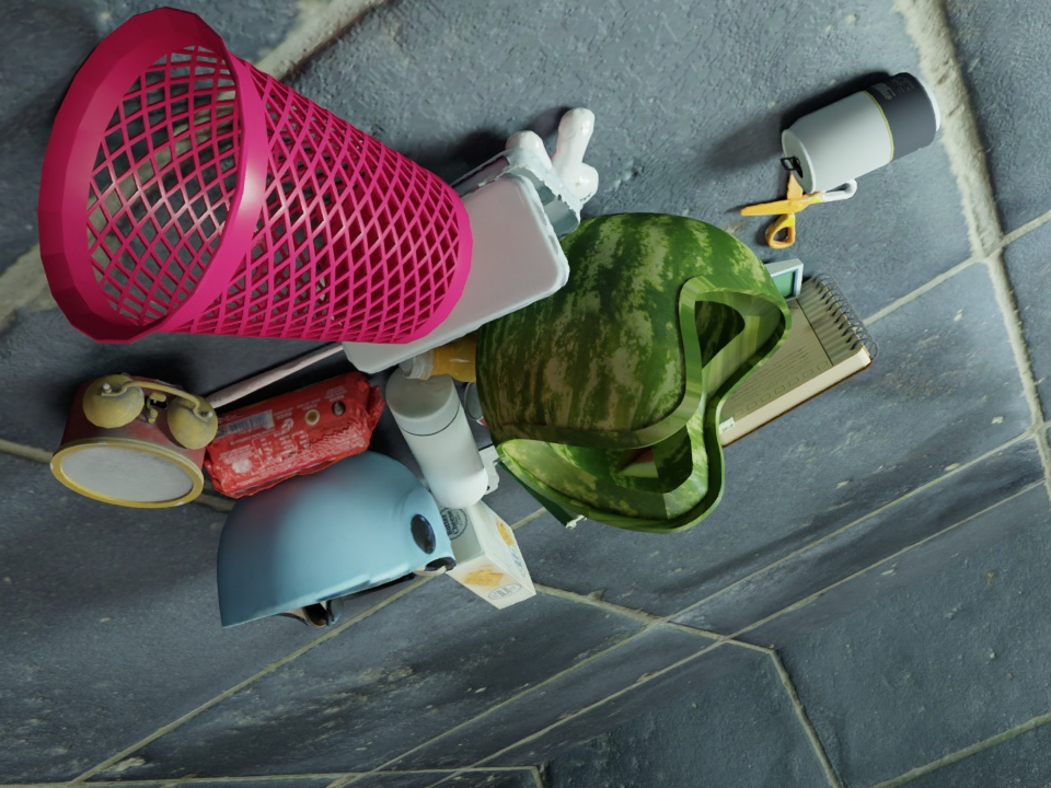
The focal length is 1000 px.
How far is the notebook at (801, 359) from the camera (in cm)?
100.3
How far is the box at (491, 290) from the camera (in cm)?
75.3
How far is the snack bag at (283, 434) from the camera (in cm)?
91.7
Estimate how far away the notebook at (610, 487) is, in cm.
100.6
